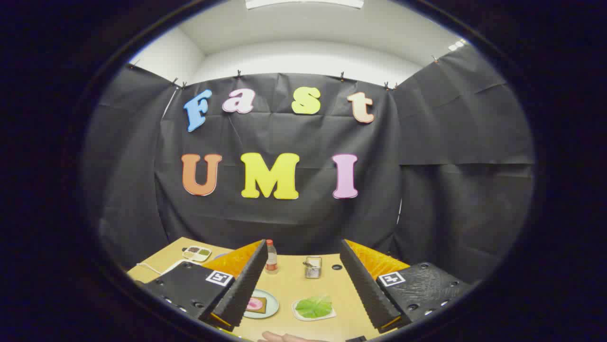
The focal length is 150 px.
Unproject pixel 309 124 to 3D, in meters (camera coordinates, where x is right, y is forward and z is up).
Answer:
(0.009, 0.932, 0.362)

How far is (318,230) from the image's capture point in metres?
0.922

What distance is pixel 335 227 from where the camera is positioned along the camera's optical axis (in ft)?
3.056

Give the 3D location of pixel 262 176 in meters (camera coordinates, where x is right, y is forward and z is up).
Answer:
(-0.275, 0.896, -0.019)

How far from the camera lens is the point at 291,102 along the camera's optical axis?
3.010 ft

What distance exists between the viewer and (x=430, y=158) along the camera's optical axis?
66.1 cm

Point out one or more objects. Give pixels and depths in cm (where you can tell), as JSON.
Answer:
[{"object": "small white divided dish", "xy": [197, 253], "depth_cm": 56.0}, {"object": "round pale plate", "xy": [271, 302]}, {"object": "wooden table", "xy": [289, 289]}, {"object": "white cable", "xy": [146, 265]}, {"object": "small white tray", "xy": [300, 318]}]

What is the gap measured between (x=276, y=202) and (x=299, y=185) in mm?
187

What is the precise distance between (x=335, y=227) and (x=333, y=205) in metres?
0.176

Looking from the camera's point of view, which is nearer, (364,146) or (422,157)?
(422,157)

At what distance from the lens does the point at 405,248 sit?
722 mm

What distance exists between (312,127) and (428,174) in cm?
80.2

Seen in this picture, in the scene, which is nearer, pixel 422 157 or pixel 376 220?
pixel 422 157

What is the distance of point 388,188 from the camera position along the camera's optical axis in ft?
2.967

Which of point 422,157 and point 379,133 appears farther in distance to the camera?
point 379,133

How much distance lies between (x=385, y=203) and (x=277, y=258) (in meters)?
0.779

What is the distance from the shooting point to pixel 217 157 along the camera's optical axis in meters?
0.851

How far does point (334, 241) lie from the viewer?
932mm
